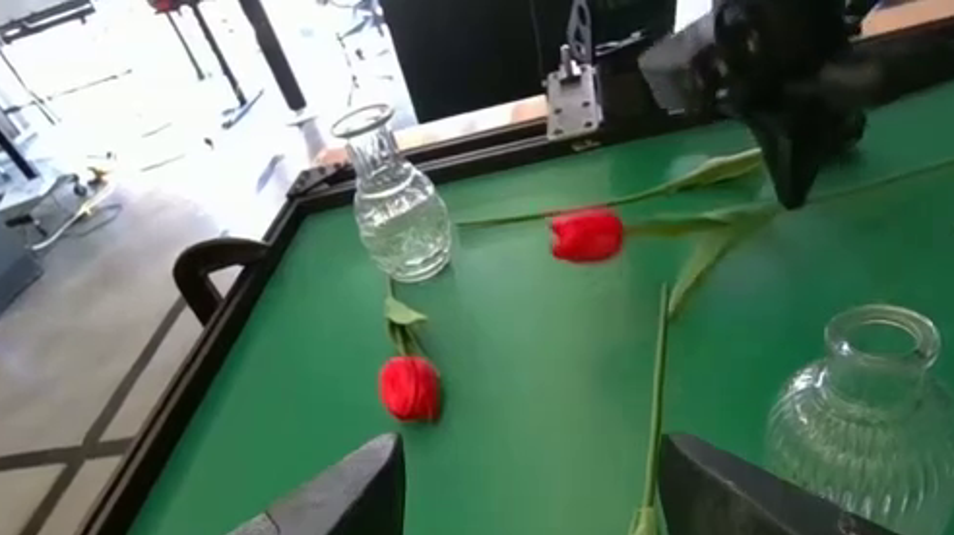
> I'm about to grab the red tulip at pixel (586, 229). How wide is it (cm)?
The real-world width of the red tulip at pixel (586, 229) is close to 4.8 centimetres.
